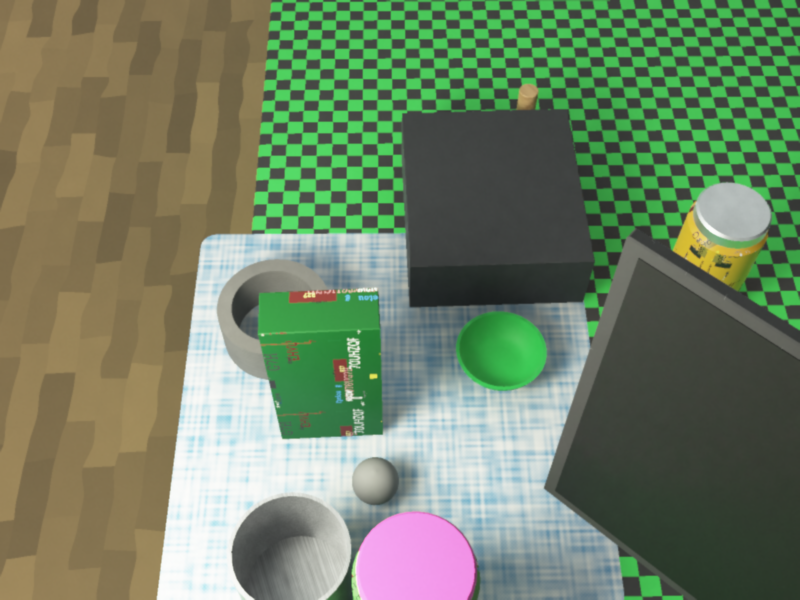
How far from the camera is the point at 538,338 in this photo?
89.3 cm

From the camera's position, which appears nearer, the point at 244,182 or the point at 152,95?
the point at 244,182

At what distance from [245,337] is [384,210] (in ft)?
0.734

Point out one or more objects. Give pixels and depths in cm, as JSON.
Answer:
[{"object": "jar", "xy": [725, 232], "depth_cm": 84.2}]

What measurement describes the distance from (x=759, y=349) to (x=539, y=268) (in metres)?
0.443

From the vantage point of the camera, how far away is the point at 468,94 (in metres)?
1.095

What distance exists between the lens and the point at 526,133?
3.180 feet

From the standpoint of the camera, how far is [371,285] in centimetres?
95.3

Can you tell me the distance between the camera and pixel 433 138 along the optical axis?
3.167 feet

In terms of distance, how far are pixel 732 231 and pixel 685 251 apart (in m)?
0.055

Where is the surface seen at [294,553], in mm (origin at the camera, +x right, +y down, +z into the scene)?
(-87, 209, 802)

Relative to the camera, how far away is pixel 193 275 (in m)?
1.862

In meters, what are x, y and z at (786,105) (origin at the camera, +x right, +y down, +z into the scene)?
(0.431, -0.217, 1.088)

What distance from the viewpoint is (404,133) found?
3.178ft

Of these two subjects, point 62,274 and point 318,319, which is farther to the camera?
point 62,274

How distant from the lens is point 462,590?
0.655 metres

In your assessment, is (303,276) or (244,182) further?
(244,182)

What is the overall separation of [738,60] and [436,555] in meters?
0.740
